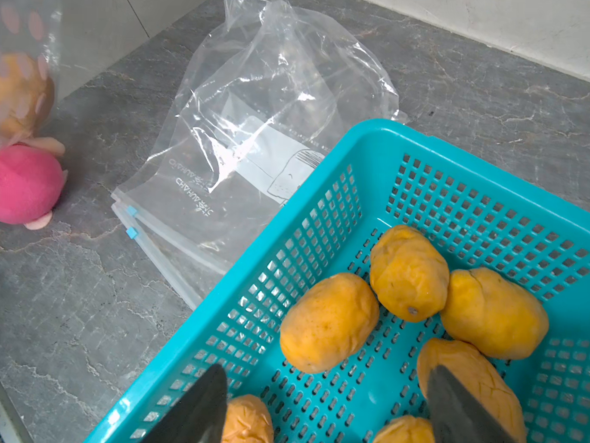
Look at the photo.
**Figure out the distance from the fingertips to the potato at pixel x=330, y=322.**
Approximately 5.5 inches.

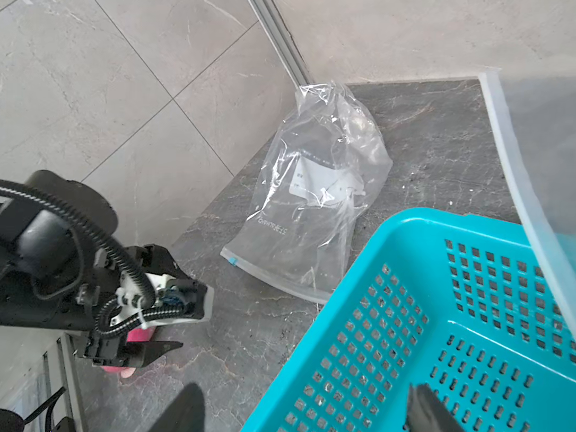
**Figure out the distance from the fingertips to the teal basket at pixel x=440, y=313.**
Approximately 10.4 inches.

